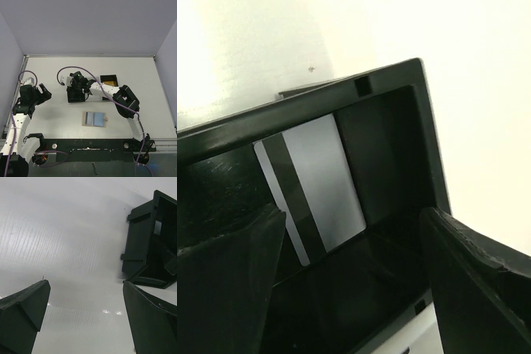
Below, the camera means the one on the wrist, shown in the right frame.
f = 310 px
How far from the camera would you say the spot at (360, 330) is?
14.6 centimeters.
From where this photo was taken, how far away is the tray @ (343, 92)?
The tray @ (343, 92) sits about 11.5 centimeters away.
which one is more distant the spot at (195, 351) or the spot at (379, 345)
It would be the spot at (379, 345).
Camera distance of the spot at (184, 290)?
Approximately 6.4 centimeters.
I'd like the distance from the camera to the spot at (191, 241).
16.5 centimeters from the camera.
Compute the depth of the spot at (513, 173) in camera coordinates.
The spot at (513, 173) sits about 32.3 centimeters away.
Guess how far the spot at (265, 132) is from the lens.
It's 10.2 centimeters away.
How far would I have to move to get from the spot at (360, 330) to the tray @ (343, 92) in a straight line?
Roughly 10.8 centimeters.
